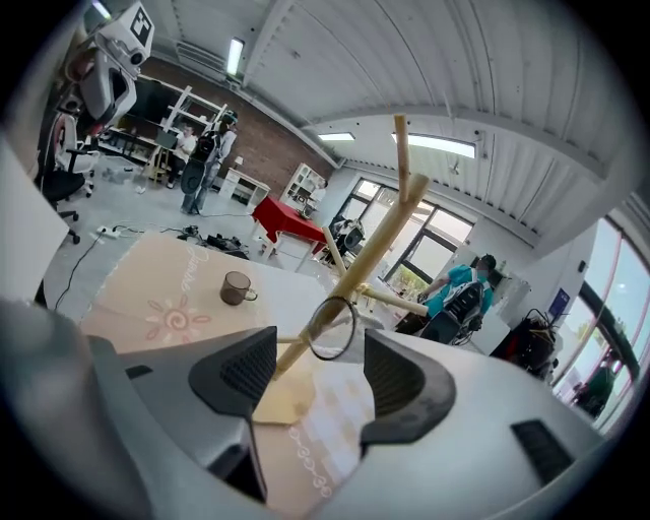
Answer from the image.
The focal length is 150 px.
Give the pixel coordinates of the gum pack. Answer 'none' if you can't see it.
none

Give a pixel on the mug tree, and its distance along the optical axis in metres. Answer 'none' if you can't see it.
(382, 250), 0.14 m

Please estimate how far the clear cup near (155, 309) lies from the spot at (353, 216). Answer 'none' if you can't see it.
none

